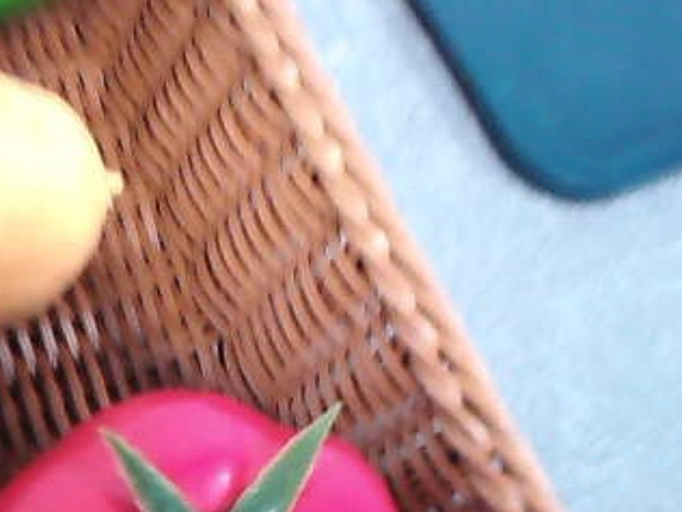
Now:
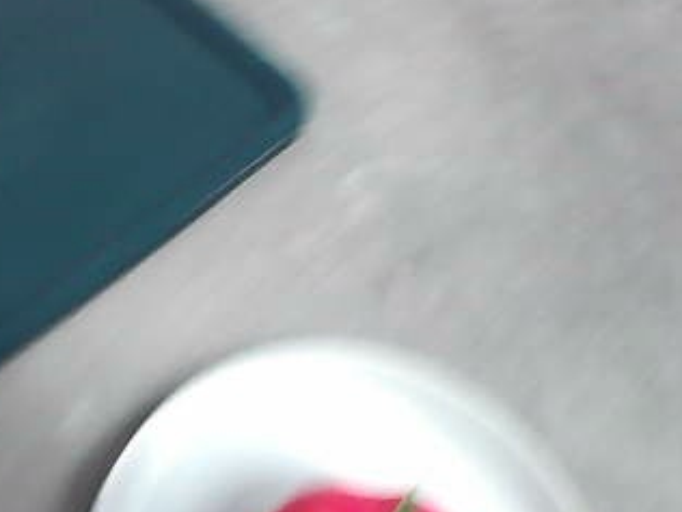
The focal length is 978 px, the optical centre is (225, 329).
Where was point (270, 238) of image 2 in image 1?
out of view
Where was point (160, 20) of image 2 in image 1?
out of view
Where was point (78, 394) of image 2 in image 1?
out of view
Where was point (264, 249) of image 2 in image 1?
out of view
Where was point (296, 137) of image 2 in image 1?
out of view
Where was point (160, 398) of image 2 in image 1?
out of view
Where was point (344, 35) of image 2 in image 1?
out of view
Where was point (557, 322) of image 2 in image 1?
out of view
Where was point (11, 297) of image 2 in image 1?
out of view
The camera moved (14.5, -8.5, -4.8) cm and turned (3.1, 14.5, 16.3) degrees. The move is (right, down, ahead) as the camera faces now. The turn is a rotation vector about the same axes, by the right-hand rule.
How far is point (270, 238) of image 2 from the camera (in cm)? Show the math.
Match in image 1: out of view, so can't triangulate
Estimated depth ≈ 42.1 cm
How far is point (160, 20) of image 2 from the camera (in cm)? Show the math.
Match in image 1: out of view, so can't triangulate
Estimated depth ≈ 46.5 cm
